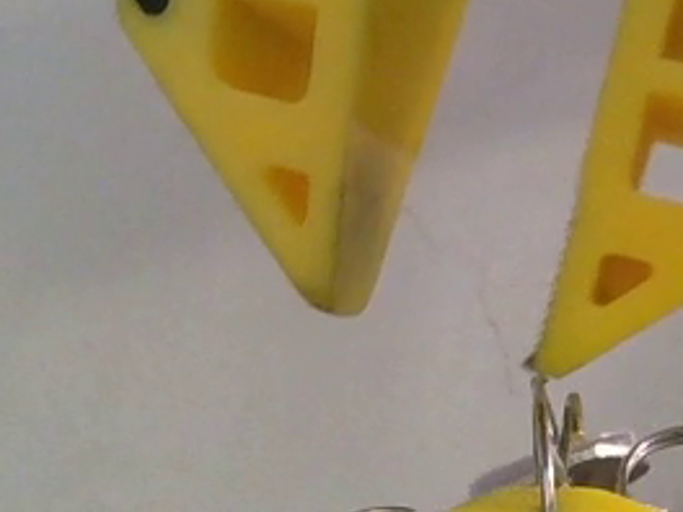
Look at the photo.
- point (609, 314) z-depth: 97 mm
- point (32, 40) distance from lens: 423 mm
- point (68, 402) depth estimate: 349 mm
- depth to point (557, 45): 348 mm
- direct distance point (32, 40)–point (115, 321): 135 mm
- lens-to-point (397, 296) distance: 328 mm
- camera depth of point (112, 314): 358 mm
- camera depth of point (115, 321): 356 mm
